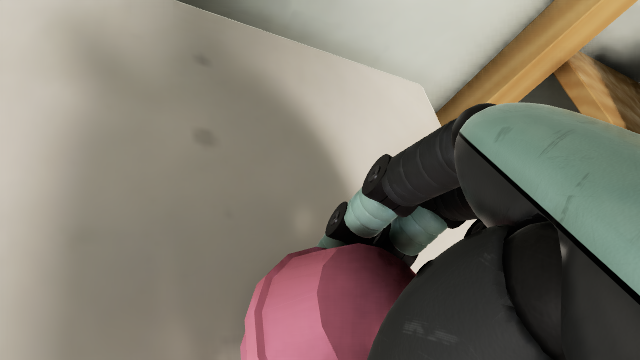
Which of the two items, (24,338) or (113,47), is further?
(113,47)

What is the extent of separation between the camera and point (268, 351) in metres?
0.14

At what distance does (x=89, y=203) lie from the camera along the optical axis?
215mm

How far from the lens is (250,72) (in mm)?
332

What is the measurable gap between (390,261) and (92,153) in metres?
0.15

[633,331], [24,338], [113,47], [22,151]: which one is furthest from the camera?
[113,47]

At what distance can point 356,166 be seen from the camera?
33.6cm

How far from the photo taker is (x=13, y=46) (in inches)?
9.48

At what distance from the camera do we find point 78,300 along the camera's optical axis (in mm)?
190

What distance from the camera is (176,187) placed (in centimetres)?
24.5

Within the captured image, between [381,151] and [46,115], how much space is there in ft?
0.70

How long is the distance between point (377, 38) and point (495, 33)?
0.13 m

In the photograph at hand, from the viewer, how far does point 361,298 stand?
5.39 inches

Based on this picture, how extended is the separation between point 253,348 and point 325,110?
0.773 ft

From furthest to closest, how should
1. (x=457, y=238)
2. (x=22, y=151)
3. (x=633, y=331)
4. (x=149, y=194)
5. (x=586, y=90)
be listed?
(x=586, y=90) → (x=457, y=238) → (x=149, y=194) → (x=22, y=151) → (x=633, y=331)

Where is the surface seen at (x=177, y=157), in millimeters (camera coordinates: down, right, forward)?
(-11, -72, 257)

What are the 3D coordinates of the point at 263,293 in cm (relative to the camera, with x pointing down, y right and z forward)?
(3.3, -1.7, 15.0)

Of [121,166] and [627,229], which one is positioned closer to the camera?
[627,229]

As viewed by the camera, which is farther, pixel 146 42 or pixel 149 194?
pixel 146 42

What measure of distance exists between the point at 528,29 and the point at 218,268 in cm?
43.9

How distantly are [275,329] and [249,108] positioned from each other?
0.19m

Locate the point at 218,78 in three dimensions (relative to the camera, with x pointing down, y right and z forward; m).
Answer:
(-0.062, -0.062, 0.311)

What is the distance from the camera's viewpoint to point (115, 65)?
0.27 meters
